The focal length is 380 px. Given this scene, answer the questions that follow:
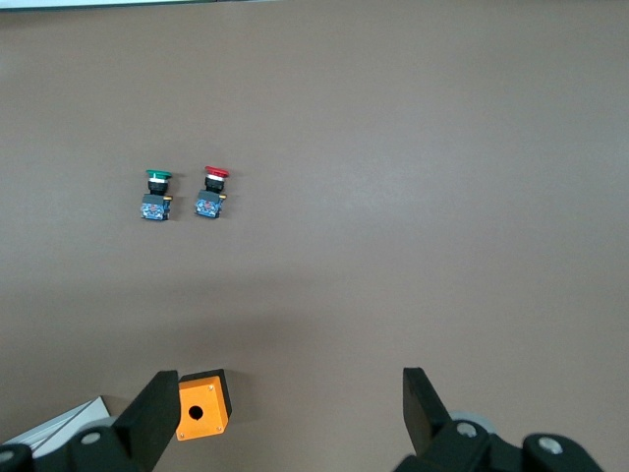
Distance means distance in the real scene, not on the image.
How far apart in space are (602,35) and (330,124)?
0.465 metres

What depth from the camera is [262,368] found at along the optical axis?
0.635 meters

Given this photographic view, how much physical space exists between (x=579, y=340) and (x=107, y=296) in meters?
0.795

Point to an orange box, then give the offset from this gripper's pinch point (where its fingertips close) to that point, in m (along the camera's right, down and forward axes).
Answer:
(201, 405), offset (-0.163, 0.195, 0.408)

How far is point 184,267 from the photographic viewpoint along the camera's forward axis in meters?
0.628

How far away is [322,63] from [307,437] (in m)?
0.622

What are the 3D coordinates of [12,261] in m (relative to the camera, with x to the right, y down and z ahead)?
(-0.504, 0.039, 0.623)

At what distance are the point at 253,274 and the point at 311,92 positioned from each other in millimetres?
312

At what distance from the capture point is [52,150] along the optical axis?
0.617 m

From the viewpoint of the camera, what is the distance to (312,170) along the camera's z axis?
0.622 meters

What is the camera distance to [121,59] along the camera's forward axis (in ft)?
2.008

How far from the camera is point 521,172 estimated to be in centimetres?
62.4

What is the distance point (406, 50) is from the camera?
0.614m

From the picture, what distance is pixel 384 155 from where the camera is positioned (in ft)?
2.040

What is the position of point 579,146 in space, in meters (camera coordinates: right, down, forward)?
(0.433, -0.151, 0.622)
